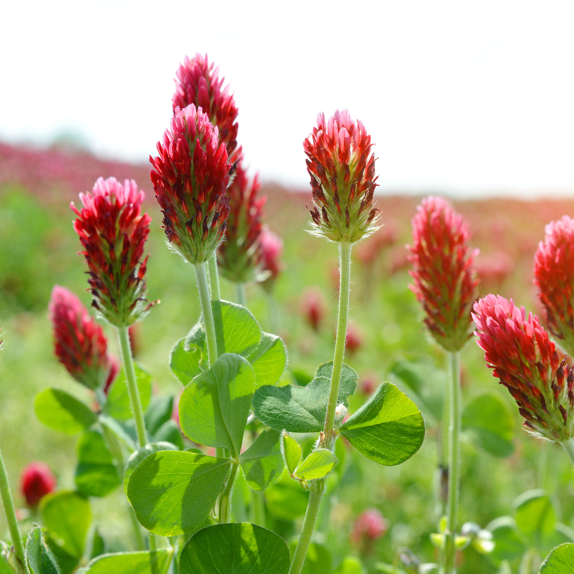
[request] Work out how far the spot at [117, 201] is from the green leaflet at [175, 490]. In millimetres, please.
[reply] I get 65 millimetres.
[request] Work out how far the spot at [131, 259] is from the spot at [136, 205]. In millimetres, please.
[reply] I get 12 millimetres.
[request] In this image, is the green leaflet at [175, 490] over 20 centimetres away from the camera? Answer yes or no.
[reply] No
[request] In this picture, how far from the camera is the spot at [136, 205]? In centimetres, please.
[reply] About 14.7 centimetres from the camera.
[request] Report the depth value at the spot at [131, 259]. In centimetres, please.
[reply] 14.6 centimetres.
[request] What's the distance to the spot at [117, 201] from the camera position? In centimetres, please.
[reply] Depth: 14.6 centimetres.
